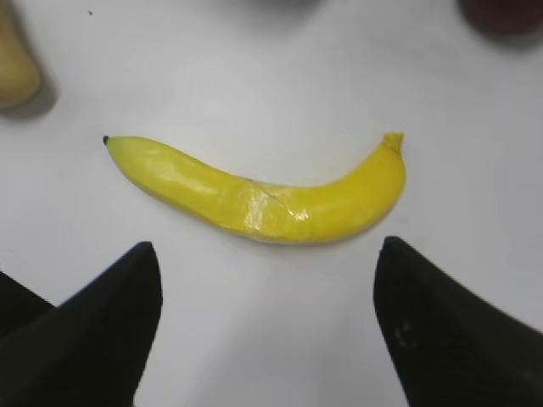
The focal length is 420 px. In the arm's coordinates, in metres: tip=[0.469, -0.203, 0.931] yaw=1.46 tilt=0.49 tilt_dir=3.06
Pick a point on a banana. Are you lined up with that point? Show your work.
Banana: pixel (263, 191)
Where the gripper would land: (268, 245)
Error right in the image ≈ -0.002 m
Error up in the image ≈ 0.031 m
Image right, in the arm's axes = (cos(yaw), sin(yaw)) = (cos(1.46), sin(1.46)) = (0.111, 0.994)
Image up, in the arm's axes = (-sin(yaw), cos(yaw)) = (-0.994, 0.111)
Move = error right × image right + error up × image up = -0.002 × (0.111, 0.994) + 0.031 × (-0.994, 0.111) = (-0.031, 0.001) m
Goal = tip + move = (0.469, -0.203) + (-0.031, 0.001) = (0.438, -0.202) m
Distance to move = √((-0.031)² + 0.001²) = 0.031 m
Lined up (within 0.02 m)? 0.031 ≥ 0.02, so no
